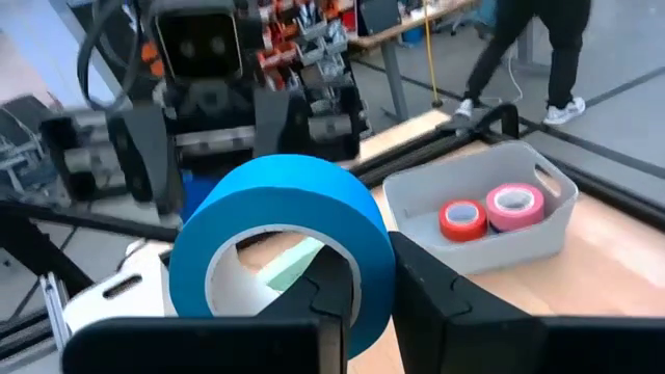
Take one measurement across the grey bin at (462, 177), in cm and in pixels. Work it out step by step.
Physical size ≈ 15.4 cm
Opposite edges: (471, 154), (501, 267)
Apparent size = √((501 − 471)² + (267 − 154)²) = 117 px
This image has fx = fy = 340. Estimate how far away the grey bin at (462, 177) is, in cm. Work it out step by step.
Distance from the camera = focal length × physical size ÷ apparent size = 340 × 15.4 ÷ 117 = 44.8 cm
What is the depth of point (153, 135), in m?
0.175
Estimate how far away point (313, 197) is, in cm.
8.0
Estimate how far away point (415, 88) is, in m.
3.176
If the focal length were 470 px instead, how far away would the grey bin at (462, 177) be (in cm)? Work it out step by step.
Distance from the camera = focal length × physical size ÷ apparent size = 470 × 15.4 ÷ 117 = 61.9 cm
